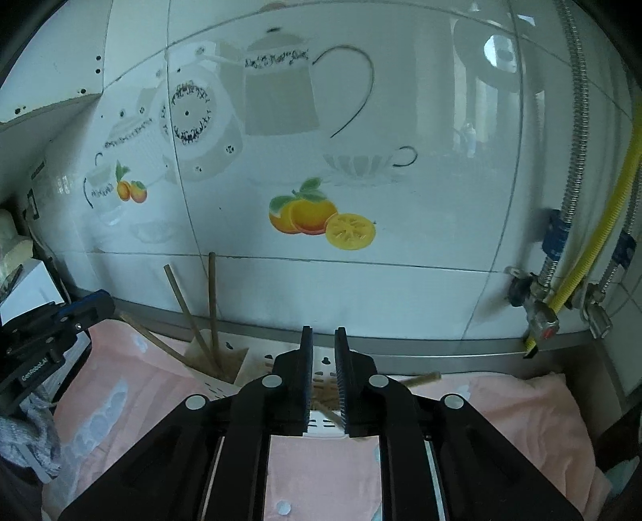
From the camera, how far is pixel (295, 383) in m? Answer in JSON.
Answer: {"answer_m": 0.074}
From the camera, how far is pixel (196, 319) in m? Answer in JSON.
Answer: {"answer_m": 0.338}
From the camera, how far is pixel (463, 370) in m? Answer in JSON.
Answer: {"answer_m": 0.276}
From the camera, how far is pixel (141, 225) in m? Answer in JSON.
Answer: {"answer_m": 0.260}
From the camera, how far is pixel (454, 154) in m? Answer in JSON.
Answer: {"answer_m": 0.166}
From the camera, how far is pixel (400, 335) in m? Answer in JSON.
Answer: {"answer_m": 0.292}
